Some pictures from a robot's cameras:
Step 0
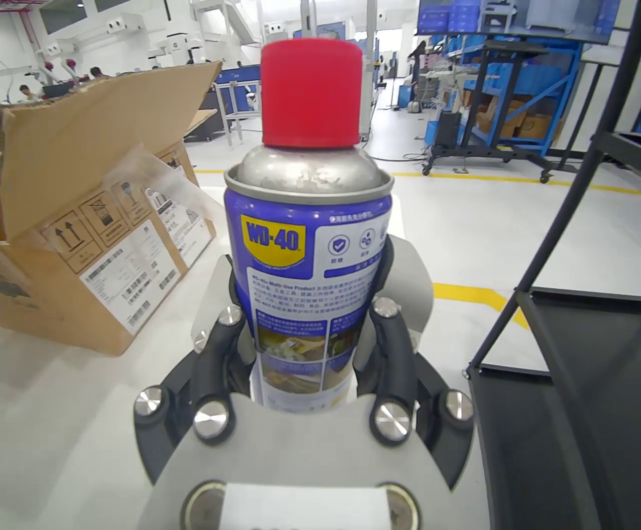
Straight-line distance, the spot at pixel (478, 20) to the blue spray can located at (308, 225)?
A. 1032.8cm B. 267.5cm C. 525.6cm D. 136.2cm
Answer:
B.
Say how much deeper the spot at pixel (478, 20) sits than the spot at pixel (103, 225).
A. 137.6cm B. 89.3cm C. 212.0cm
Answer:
A.
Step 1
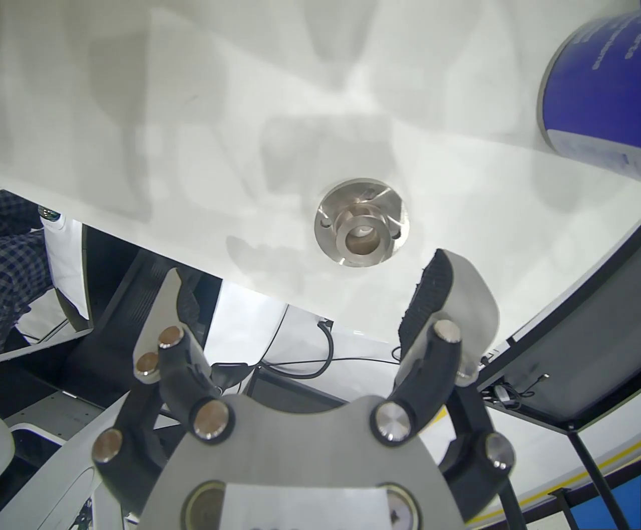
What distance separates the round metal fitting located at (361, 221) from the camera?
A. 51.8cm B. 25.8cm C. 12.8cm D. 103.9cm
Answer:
C.
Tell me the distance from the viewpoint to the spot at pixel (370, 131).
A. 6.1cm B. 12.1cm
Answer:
B.
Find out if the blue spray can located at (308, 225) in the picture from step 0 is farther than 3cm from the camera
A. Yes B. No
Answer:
A.
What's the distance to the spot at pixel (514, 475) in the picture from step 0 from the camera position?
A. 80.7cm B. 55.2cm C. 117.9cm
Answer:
B.
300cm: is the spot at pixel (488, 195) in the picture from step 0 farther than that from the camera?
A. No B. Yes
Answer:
A.
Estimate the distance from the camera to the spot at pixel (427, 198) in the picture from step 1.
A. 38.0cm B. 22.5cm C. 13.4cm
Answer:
C.
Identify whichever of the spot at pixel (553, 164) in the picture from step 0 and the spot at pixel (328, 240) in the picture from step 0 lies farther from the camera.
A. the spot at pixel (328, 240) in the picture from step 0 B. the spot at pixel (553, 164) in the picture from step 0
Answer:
B.
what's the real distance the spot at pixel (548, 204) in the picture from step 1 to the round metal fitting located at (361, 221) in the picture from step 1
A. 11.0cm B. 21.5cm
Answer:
A.
